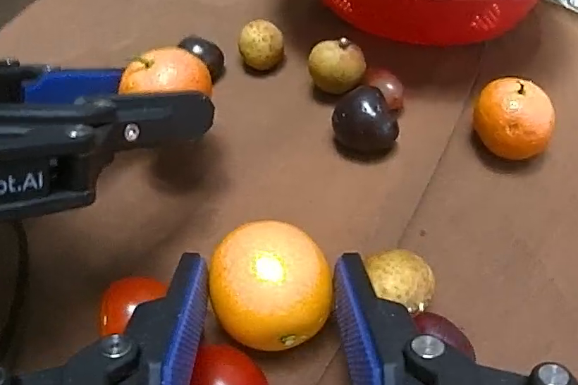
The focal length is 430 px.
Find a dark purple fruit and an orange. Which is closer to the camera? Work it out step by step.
Dark purple fruit: pixel (364, 123), depth ≈ 17.2 cm
Orange: pixel (269, 276), depth ≈ 11.5 cm
Depths: 11.5 < 17.2
Answer: orange
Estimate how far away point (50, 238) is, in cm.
17.8
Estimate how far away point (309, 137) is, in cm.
19.6
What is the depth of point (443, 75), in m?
0.210
